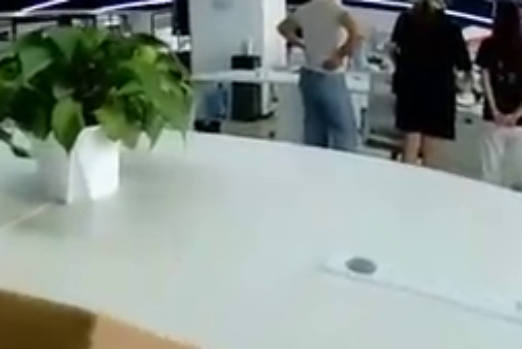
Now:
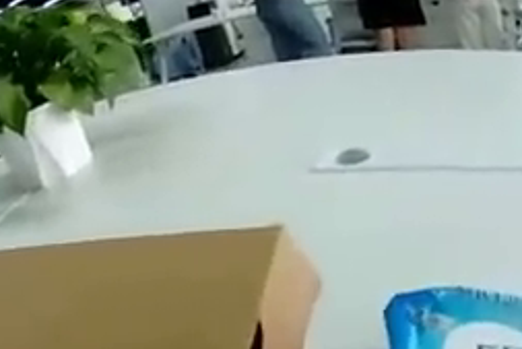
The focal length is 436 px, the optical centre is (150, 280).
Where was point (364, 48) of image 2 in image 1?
[389, 146]
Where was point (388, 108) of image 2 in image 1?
[403, 225]
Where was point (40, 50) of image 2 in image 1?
[104, 73]
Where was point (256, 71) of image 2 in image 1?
[290, 148]
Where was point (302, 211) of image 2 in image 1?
[301, 304]
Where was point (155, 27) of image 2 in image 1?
[197, 67]
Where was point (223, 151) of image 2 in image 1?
[245, 223]
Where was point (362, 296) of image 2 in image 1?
out of view
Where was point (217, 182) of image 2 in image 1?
[235, 253]
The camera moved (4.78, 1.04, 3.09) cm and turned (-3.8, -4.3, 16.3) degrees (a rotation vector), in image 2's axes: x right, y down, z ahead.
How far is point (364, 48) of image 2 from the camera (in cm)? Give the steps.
Match in image 1: (389, 146)
Lens distortion: too large to triangulate
Depth ≈ 238.7 cm
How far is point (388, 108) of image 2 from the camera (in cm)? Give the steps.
Match in image 1: (403, 225)
Lens distortion: too large to triangulate
Depth ≈ 50.5 cm
